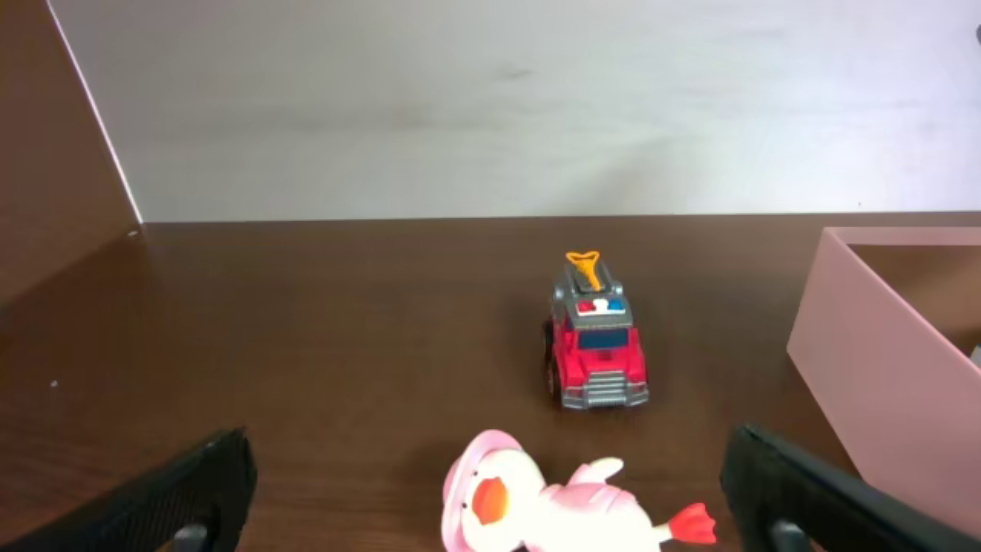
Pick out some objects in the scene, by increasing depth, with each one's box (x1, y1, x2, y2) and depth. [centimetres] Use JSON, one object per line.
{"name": "white and pink plush duck", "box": [441, 429, 716, 552], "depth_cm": 22.9}
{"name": "pink box", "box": [788, 228, 981, 538], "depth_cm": 26.3}
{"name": "red toy fire truck", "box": [544, 251, 648, 409], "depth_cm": 32.6}

